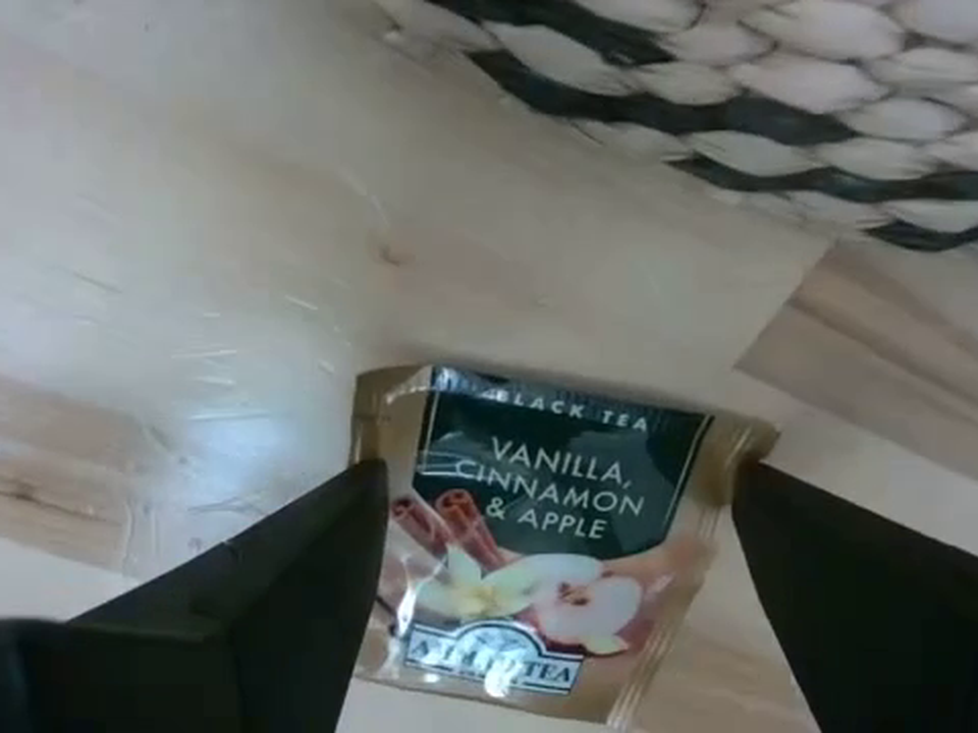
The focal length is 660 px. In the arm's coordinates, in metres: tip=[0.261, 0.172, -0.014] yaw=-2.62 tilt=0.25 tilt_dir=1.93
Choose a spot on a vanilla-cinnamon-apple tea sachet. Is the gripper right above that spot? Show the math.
Vanilla-cinnamon-apple tea sachet: pixel (549, 534)
Going straight down, the gripper lands at: (563, 483)
Error right in the picture: about -0.002 m
Error up in the picture: about -0.008 m
Picture right, in the arm's axes = (cos(yaw), sin(yaw)) = (cos(-2.62), sin(-2.62)) = (-0.867, -0.498)
Picture up, in the arm's axes = (-sin(yaw), cos(yaw)) = (0.498, -0.867)
Move = error right * picture right + error up * picture up = -0.002 * (-0.867, -0.498) + (-0.008) * (0.498, -0.867) = (-0.002, 0.008) m
New position = tip + move = (0.261, 0.172) + (-0.002, 0.008) = (0.259, 0.180) m
Length of the move = sqrt((-0.002)^2 + 0.008^2) = 0.008 m
Lined up (within 0.02 m)? 0.008 < 0.02, so yes
